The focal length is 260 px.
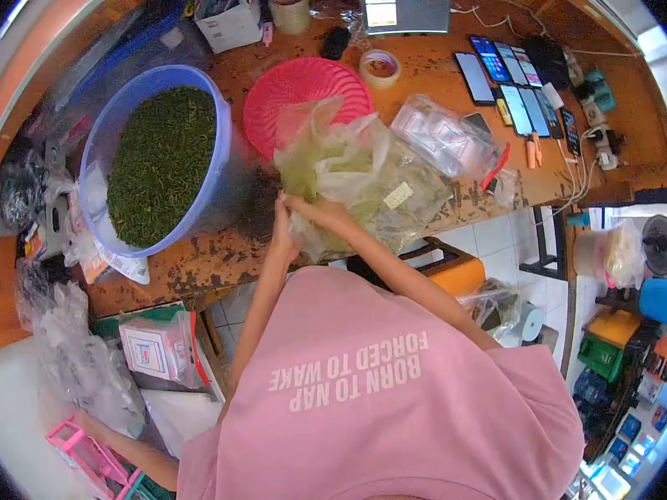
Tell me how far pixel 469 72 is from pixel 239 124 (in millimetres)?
597

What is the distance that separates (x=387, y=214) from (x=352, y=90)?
0.969 feet

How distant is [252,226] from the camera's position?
0.522 m

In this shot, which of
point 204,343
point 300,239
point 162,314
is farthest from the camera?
point 204,343

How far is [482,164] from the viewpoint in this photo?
501mm

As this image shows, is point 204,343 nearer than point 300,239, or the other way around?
point 300,239

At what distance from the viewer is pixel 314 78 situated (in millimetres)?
491

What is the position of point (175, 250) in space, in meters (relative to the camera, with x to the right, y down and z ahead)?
(-0.364, 0.002, 0.514)

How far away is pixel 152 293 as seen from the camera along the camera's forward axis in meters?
0.518

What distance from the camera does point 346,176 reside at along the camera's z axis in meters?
0.403

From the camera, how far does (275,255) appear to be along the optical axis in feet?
1.287

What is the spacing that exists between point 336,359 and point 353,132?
42.7cm

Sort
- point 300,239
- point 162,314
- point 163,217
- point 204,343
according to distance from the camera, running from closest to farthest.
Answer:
point 163,217, point 300,239, point 162,314, point 204,343

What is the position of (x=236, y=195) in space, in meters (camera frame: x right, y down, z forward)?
(-0.204, -0.114, 0.510)

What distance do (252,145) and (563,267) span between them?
1539 mm

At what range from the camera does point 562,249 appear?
37.12 inches

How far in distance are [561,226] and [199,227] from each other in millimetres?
1524

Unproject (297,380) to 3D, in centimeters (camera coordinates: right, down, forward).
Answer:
(-3.0, 11.1, 19.6)

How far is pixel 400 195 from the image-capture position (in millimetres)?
517

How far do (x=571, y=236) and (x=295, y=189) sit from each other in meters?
1.392

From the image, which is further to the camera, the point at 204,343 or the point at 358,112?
the point at 204,343

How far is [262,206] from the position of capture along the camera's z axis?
519mm
